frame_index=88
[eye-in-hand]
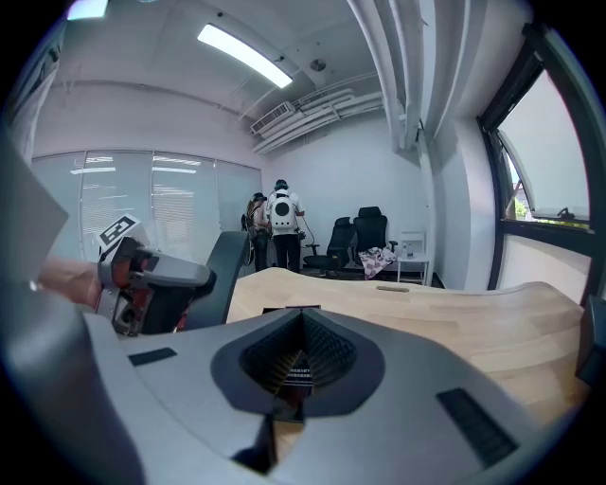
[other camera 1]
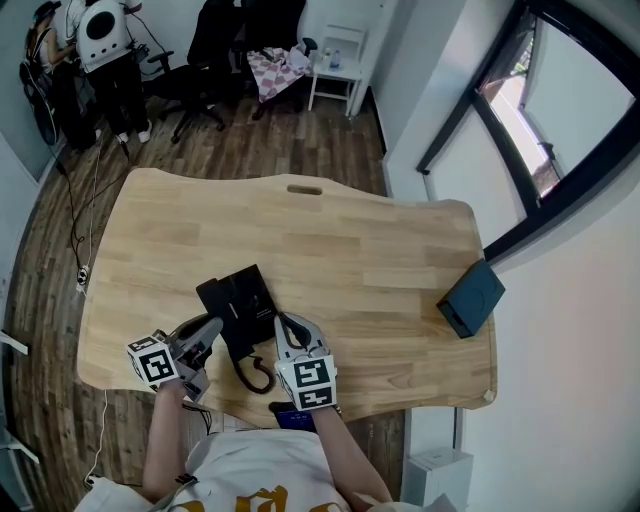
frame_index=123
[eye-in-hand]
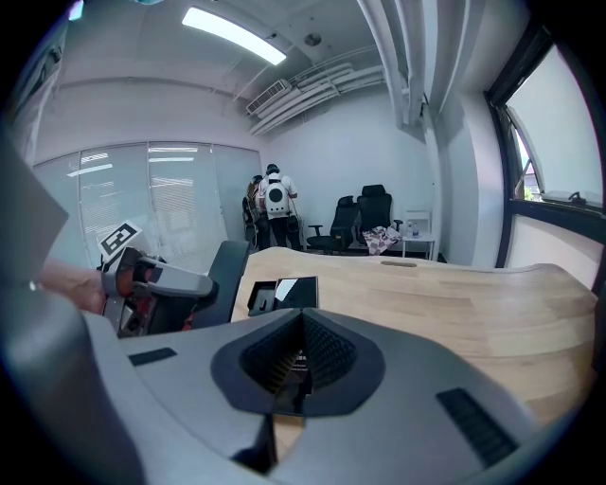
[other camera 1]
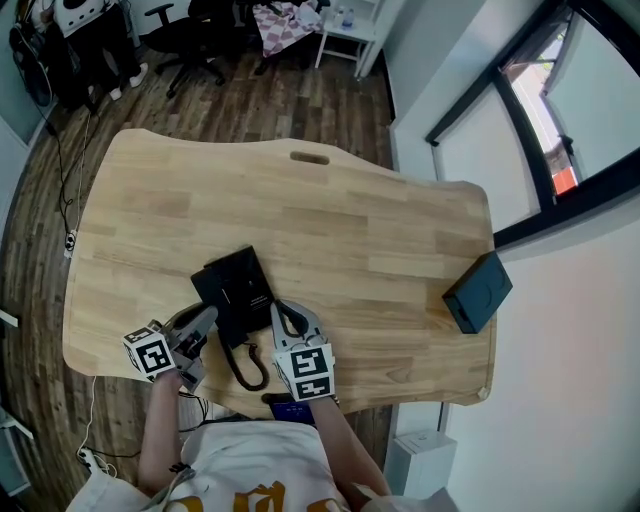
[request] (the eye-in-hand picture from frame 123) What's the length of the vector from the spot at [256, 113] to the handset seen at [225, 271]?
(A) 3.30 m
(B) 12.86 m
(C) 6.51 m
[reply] A
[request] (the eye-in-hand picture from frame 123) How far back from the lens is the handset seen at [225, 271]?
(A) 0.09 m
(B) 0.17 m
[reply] B
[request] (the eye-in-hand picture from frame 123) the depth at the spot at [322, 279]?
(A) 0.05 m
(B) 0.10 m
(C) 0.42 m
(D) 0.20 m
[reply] C
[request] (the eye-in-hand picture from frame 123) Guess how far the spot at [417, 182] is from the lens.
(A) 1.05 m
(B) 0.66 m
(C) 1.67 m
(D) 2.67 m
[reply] C
